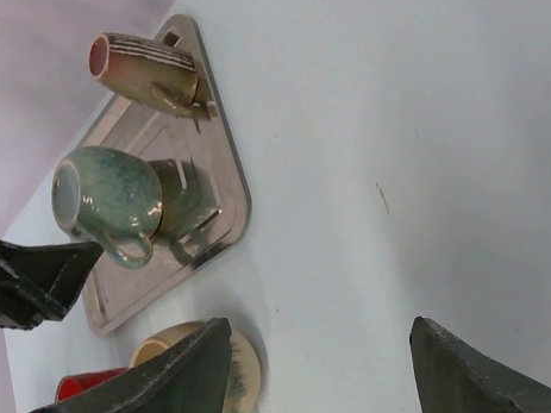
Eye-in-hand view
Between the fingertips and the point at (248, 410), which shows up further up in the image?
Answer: The fingertips
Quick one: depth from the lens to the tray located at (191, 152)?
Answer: 48.2 cm
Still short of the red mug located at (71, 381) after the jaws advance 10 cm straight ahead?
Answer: Yes
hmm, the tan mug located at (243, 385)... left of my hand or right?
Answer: Left
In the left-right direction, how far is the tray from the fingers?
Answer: Left: 13.7 cm
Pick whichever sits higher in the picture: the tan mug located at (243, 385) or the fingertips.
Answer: The fingertips
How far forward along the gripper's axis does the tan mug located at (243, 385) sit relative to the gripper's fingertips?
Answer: 9.1 cm
